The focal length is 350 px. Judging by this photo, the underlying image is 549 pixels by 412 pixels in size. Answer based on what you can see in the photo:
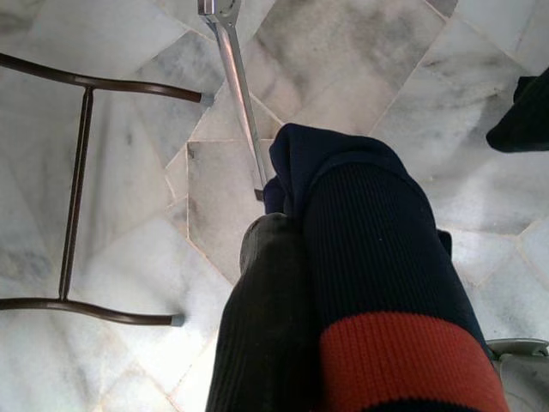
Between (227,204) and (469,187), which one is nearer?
(469,187)

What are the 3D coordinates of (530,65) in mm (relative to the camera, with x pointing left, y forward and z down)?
(-416, 567, -226)

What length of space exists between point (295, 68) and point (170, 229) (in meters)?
0.406

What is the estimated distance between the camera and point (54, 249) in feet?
2.593

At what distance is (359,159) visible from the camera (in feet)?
0.265

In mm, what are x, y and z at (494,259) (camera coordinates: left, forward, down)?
(-362, 573, 94)

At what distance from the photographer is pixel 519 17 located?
22.63 inches

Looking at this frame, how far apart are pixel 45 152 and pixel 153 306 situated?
45.4 centimetres

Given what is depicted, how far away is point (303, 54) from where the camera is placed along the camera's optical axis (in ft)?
2.151

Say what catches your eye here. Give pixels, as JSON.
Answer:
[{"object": "red band", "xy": [406, 360]}]

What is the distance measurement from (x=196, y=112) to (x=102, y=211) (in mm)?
305

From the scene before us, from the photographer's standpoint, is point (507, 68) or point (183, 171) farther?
point (183, 171)

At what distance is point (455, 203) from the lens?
587 millimetres

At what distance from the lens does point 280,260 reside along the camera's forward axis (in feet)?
0.212

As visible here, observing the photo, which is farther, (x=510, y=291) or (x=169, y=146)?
(x=169, y=146)

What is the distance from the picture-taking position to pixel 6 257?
32.56 inches

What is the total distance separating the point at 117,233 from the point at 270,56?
489mm

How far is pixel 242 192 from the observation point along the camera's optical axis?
2.221 feet
